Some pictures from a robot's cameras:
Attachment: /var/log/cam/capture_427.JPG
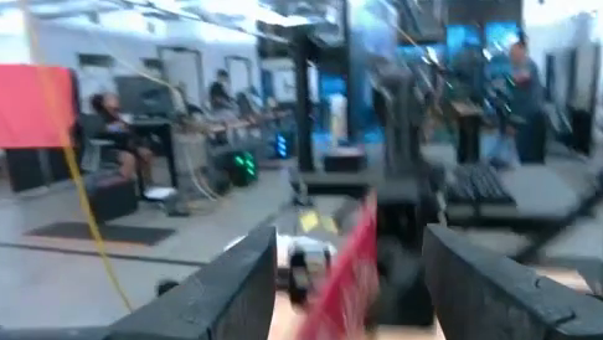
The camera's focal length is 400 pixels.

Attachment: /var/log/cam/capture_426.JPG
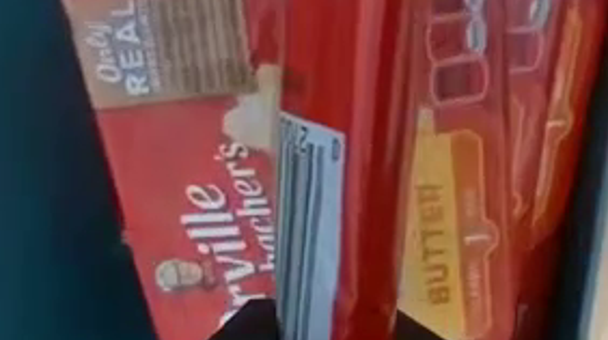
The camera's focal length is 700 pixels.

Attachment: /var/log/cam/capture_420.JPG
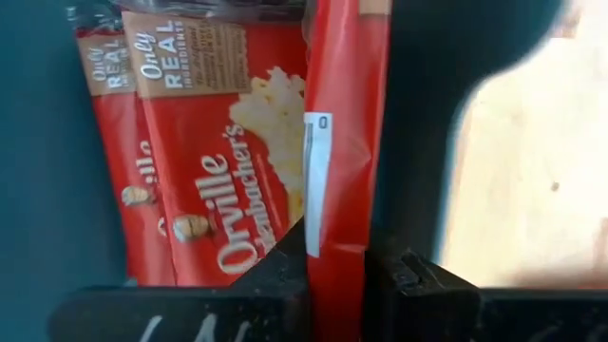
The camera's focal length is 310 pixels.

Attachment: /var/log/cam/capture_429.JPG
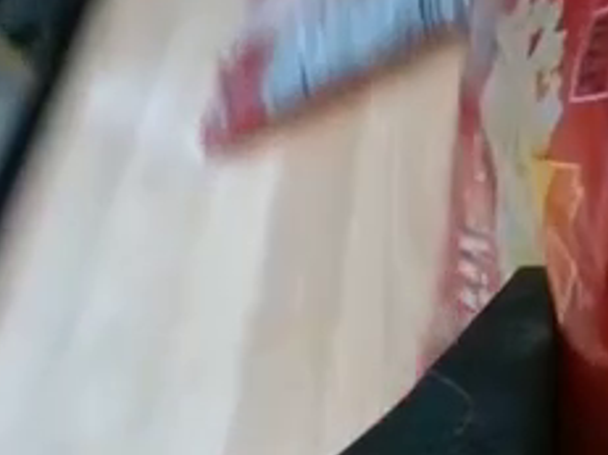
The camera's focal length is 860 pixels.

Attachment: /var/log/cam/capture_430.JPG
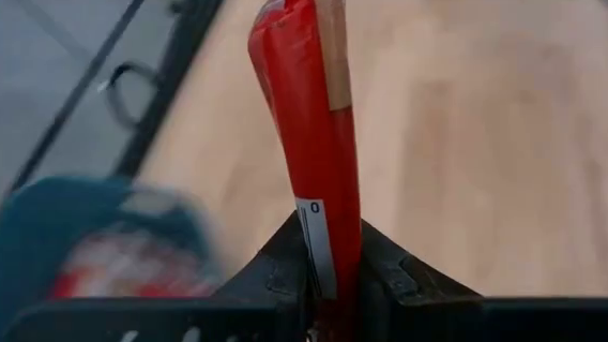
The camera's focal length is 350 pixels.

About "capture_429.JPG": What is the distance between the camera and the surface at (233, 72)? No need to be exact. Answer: 38 centimeters
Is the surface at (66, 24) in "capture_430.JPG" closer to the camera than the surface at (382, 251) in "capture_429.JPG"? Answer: no
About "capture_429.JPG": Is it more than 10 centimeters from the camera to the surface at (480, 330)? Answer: no
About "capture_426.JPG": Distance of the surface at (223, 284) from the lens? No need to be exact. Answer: 19 centimeters
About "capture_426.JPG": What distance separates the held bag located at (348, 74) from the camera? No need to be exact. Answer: 7 centimeters
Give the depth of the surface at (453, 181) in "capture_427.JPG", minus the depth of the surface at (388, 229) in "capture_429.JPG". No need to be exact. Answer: 91 centimeters
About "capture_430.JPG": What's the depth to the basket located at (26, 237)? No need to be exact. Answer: 28 centimeters
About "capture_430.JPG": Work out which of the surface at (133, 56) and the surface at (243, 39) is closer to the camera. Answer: the surface at (243, 39)
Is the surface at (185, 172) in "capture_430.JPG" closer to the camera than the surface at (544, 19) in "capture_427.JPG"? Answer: yes
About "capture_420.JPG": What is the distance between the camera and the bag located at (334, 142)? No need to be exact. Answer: 6 centimeters
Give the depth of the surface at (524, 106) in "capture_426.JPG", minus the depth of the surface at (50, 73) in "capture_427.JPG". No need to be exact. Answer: -453 centimeters
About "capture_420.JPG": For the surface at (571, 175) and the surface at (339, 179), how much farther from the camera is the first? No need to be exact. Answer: 12 centimeters
